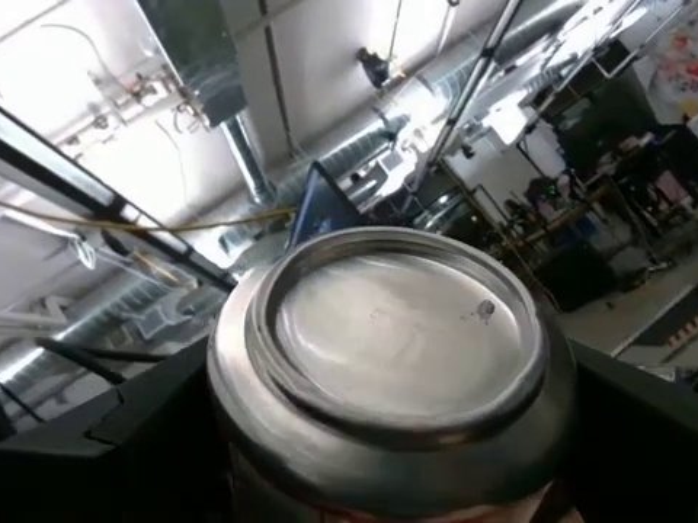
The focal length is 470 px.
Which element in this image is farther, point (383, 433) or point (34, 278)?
point (34, 278)

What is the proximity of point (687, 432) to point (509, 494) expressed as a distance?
2.5 centimetres

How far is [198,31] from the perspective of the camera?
7.891 feet

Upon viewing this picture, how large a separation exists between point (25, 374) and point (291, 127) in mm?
2990

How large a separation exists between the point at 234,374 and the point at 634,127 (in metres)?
5.520

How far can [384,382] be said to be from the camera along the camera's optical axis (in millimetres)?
77

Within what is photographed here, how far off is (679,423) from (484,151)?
18.229 ft

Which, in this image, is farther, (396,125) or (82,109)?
(396,125)

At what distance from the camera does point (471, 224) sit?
5.201 meters

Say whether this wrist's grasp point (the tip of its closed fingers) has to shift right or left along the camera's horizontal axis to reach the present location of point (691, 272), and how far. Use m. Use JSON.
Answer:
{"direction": "right", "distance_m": 2.579}

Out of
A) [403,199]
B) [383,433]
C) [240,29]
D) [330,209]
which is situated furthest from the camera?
[403,199]

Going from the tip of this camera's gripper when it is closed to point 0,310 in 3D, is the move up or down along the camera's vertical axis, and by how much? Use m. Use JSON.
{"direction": "down", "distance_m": 0.341}

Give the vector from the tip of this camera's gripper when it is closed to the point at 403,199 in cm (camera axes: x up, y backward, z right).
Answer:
(72.1, -524.5, 60.9)

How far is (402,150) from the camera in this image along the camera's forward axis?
506.0cm

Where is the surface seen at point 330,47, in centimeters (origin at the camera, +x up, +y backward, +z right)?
(169.0, -368.7, -14.4)

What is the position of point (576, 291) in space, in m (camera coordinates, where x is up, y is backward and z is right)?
(-0.288, -4.547, 2.201)

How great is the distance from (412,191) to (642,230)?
2.297m

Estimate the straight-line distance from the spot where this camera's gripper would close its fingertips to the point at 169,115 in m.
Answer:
3.350

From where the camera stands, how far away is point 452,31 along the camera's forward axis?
4606 mm

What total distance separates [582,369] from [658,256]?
4.934 metres

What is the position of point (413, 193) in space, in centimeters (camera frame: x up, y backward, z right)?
(76.9, -536.0, 73.5)

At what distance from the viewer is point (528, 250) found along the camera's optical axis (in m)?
4.937

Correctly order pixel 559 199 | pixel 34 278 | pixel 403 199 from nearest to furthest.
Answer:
1. pixel 34 278
2. pixel 559 199
3. pixel 403 199

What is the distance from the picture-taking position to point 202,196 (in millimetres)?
4004

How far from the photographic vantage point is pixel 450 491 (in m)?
0.068

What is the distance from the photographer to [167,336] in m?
4.434

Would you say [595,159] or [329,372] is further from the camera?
[595,159]
